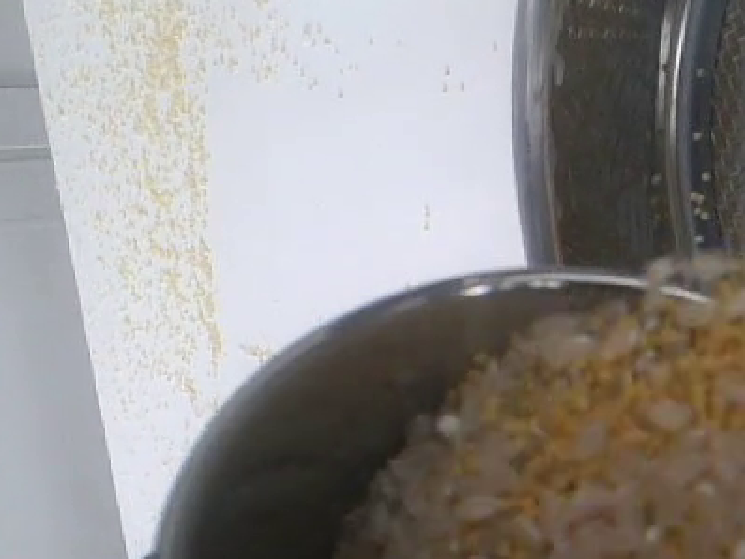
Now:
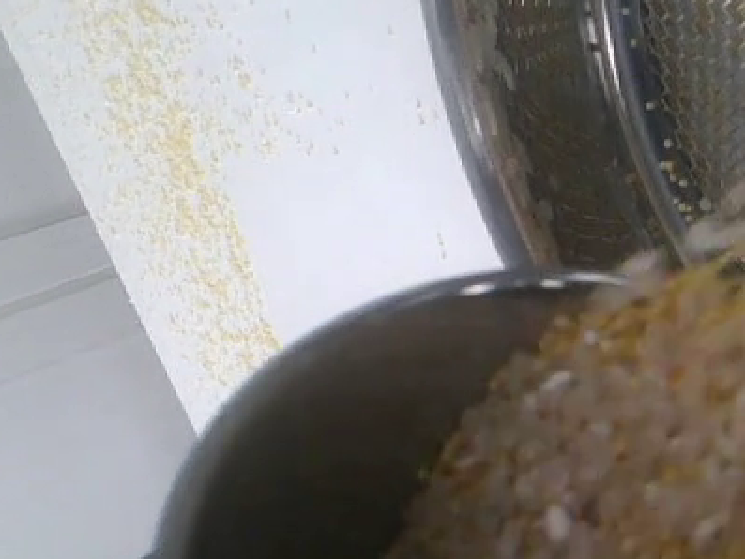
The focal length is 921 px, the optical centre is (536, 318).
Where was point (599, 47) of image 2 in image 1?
[666, 67]
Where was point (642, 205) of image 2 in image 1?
[663, 227]
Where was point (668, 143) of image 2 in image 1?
[706, 176]
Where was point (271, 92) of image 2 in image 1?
[287, 18]
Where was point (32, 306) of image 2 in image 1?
out of view
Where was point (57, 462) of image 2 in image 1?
out of view
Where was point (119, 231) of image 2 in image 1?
[68, 114]
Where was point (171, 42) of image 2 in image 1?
out of view
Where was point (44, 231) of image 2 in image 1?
out of view
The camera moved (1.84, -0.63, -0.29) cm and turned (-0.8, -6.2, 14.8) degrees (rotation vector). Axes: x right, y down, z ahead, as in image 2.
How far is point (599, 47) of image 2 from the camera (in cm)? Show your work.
Same point in image 1: (666, 67)
Lens distortion: small
Without the rotation = (666, 67) rotated by (0.8, 6.2, -14.8) degrees = (697, 10)
Parallax in x = 697 - 599 = 98 px
Pixels from centre = 697 - 536 = 161 px
Depth = (focal length × move right - pixels from centre × move ahead) / parallax = (921 × 1.84 - 161 × (-0.29)) / 98 = (1694.64 - (-46.69)) / 98 = 1741.33 / 98 = 17.8 cm
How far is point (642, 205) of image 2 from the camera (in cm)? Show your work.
Same point in image 1: (663, 227)
Lens distortion: small
Without the rotation = (663, 227) rotated by (0.8, 6.2, -14.8) degrees = (736, 169)
Parallax in x = 736 - 642 = 94 px
Pixels from centre = 736 - 536 = 200 px
Depth = (focal length × move right - pixels from centre × move ahead) / parallax = (921 × 1.84 - 200 × (-0.29)) / 94 = (1694.64 - (-58)) / 94 = 1752.64 / 94 = 18.6 cm
